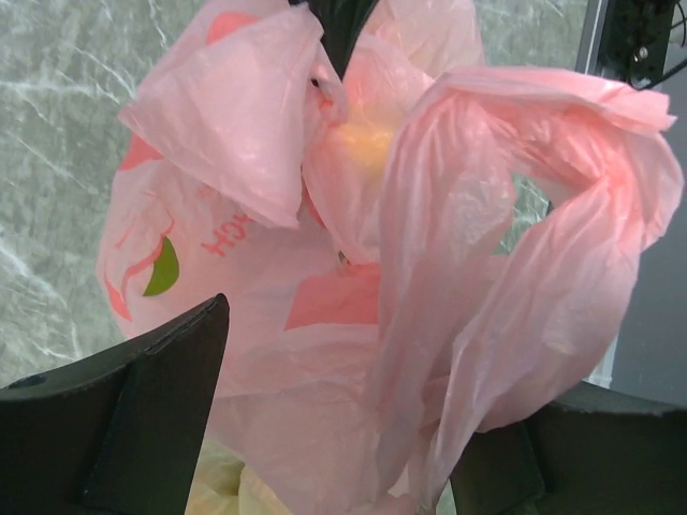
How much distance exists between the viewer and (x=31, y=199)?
0.312m

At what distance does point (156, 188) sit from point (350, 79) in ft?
0.416

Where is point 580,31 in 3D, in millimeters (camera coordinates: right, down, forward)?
(239, -229, 417)

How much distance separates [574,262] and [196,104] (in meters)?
0.114

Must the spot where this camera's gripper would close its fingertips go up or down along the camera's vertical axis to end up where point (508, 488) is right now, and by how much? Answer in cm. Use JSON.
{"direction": "down", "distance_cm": 2.4}

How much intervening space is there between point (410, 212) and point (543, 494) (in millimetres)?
53

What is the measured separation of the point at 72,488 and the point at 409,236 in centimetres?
7.3

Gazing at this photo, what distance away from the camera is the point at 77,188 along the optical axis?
12.53 inches

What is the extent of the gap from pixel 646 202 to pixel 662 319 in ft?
1.414

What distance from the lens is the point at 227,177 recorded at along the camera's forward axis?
5.20 inches

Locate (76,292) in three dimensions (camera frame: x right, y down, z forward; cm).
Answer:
(-20.0, 2.4, 31.4)

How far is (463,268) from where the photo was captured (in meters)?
0.082

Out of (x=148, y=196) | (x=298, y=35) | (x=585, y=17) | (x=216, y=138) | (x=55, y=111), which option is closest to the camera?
(x=216, y=138)

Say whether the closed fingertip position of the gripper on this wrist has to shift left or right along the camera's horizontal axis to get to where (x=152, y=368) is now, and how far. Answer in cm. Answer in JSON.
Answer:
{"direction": "left", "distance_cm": 3.6}

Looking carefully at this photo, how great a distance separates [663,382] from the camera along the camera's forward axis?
407 millimetres

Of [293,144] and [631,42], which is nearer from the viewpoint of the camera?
[293,144]

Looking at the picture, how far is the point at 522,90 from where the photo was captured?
0.259 ft

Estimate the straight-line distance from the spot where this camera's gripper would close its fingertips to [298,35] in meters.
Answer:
0.107

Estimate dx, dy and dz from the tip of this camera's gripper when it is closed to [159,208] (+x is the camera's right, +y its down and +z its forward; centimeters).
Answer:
(-9.4, -4.6, 7.9)

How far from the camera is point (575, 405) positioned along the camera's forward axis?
6.4cm

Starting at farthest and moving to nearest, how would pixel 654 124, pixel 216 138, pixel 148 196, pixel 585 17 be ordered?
pixel 585 17, pixel 148 196, pixel 216 138, pixel 654 124

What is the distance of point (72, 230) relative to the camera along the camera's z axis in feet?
1.036

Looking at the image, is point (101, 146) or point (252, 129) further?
point (101, 146)

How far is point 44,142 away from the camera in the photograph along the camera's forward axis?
316 millimetres

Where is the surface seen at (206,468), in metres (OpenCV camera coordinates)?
(-0.088, 0.135, 0.270)

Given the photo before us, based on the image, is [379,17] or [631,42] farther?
[631,42]

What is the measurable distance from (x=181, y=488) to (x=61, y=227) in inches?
10.98
